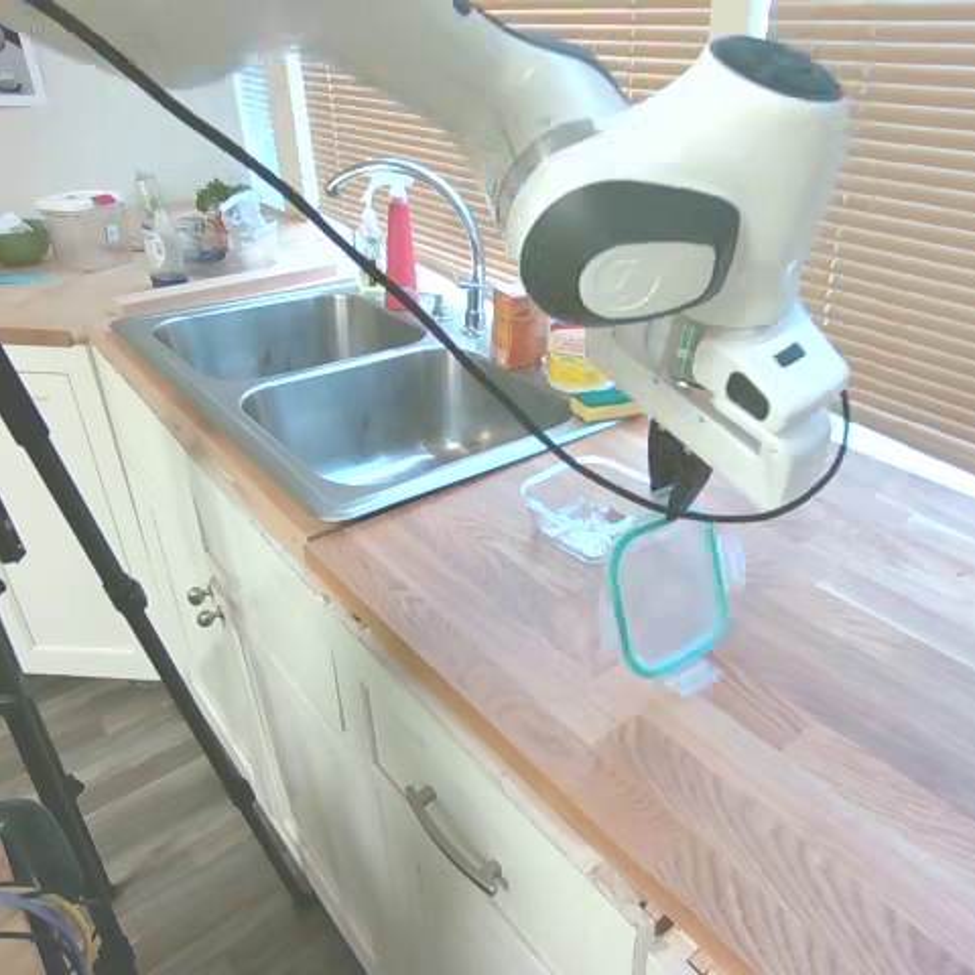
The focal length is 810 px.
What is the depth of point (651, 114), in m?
0.37
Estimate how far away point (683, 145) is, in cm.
37.0
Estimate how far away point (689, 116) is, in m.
0.37
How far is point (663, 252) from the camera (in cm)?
38.1
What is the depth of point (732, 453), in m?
0.52
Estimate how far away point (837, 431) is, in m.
0.48
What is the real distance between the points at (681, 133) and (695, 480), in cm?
27.3
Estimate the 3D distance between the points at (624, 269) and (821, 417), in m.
0.17
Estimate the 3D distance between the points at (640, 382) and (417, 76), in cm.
24.4
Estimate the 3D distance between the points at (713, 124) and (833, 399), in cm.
17.2
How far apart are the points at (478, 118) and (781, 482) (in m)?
0.27
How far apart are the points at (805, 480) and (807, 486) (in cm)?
0.9
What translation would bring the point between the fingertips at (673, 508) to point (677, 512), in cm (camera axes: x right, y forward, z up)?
0.1, -1.4, -0.3
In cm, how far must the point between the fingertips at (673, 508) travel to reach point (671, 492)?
3.3
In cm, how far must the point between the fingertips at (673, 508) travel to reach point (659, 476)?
3.9
